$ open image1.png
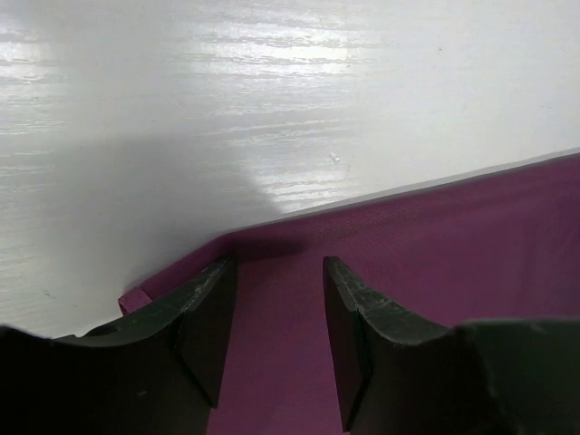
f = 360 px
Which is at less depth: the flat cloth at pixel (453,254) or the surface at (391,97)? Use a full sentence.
In the comparison between the flat cloth at pixel (453,254) and the surface at (391,97), the closer to the camera is the surface at (391,97).
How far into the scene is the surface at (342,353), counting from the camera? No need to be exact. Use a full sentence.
From the lens, the surface at (342,353) is about 10 cm away.
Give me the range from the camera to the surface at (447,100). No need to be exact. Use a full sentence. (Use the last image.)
The distance from the camera to the surface at (447,100) comes out to 17 cm.
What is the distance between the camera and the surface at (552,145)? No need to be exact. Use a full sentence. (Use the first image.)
The camera depth at the surface at (552,145) is 22 cm.
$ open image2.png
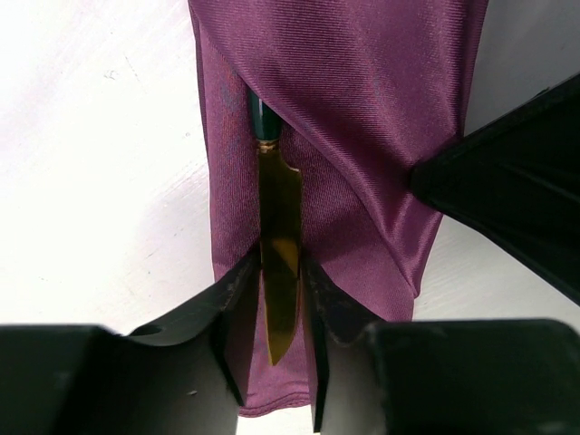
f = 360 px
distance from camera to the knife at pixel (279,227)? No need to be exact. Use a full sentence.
In this image, the depth of the knife at pixel (279,227) is roughly 14 cm.
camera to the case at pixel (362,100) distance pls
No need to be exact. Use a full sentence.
Seen from the camera, the case at pixel (362,100) lies at a depth of 11 cm.
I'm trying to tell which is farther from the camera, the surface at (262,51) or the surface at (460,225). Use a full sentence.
Between the surface at (460,225) and the surface at (262,51), the one that lies farther from the camera is the surface at (460,225).
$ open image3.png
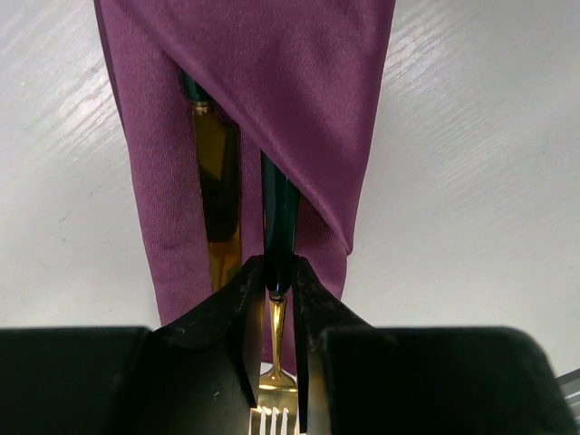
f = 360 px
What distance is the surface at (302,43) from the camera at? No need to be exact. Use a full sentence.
Relative to the camera, the surface at (302,43) sits at a depth of 10 cm.
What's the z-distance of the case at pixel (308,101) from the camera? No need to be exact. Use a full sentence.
In this image, the depth of the case at pixel (308,101) is roughly 11 cm.
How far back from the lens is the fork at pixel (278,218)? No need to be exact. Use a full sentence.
The depth of the fork at pixel (278,218) is 13 cm.
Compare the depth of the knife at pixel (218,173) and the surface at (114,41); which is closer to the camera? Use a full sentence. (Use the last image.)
Of the surface at (114,41) and the knife at pixel (218,173), the one nearer the lens is the surface at (114,41).
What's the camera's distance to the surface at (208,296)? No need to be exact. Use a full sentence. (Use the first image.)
The surface at (208,296) is at a depth of 10 cm.
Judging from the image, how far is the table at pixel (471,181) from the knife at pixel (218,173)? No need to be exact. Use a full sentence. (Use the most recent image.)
The real-world distance between the table at pixel (471,181) and the knife at pixel (218,173) is approximately 11 cm.
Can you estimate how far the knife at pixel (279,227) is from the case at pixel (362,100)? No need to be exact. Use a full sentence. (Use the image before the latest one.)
The distance of the case at pixel (362,100) from the knife at pixel (279,227) is about 6 cm.
